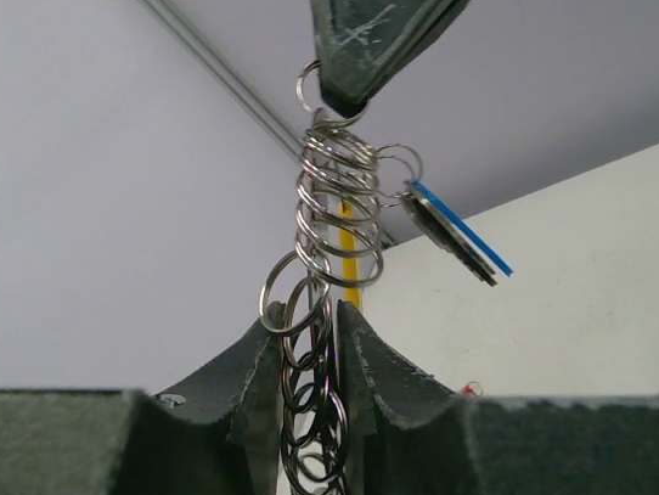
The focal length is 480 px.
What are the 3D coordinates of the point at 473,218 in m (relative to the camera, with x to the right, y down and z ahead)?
(0.248, -0.050, 0.830)

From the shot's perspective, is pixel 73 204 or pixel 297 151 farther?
pixel 297 151

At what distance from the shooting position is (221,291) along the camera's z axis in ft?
2.558

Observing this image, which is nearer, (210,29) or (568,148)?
(568,148)

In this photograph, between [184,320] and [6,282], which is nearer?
[6,282]

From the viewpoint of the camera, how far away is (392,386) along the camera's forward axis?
83 millimetres

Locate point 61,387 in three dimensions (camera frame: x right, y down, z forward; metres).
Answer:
(-0.345, 0.180, 0.595)

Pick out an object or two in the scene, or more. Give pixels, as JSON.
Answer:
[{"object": "blue plastic tag", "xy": [471, 236]}, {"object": "keyring", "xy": [332, 189]}]

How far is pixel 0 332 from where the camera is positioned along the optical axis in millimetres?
572

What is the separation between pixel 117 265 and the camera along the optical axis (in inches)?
26.97

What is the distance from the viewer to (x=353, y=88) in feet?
0.466

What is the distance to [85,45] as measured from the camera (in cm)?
75.0

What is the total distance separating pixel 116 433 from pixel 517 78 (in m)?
0.766

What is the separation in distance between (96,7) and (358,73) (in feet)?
2.724

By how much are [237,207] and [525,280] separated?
48.7 centimetres

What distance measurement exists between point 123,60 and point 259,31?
0.234 meters

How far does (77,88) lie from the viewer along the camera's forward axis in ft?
2.370

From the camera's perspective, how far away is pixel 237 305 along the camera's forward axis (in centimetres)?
79.0
